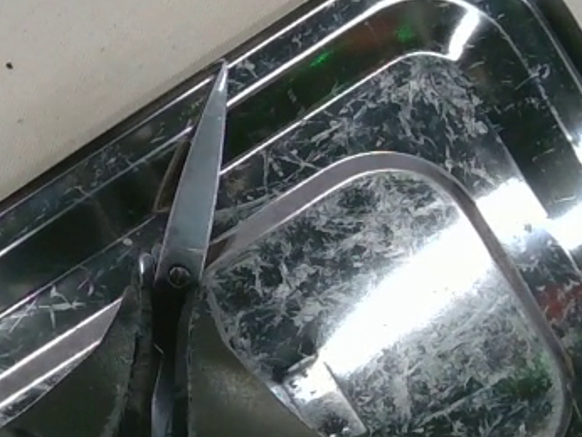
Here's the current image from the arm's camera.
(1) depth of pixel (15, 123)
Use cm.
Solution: 14.0 cm
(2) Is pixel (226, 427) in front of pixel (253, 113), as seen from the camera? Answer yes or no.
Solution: yes
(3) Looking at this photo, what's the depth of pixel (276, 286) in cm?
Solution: 15.4 cm
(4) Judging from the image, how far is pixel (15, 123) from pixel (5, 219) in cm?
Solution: 2.2 cm
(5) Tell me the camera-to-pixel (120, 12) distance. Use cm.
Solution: 14.1 cm
